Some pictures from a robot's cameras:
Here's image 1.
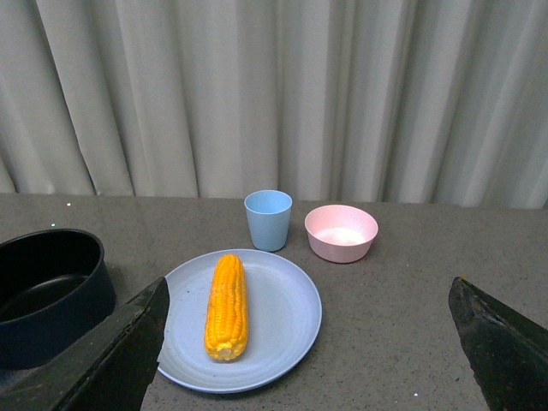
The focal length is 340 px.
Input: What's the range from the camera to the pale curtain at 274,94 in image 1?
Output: Roughly 639 mm.
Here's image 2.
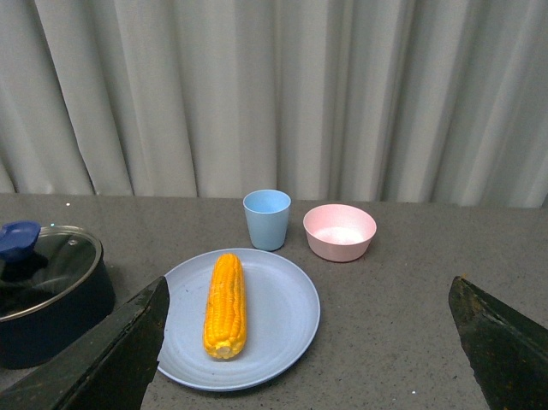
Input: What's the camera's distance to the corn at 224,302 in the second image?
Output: Looks like 406 mm.
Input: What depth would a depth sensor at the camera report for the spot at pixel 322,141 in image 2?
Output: Roughly 674 mm from the viewpoint.
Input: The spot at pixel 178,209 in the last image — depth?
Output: Maybe 697 mm.
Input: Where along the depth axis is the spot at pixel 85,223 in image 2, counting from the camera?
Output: That's 655 mm.
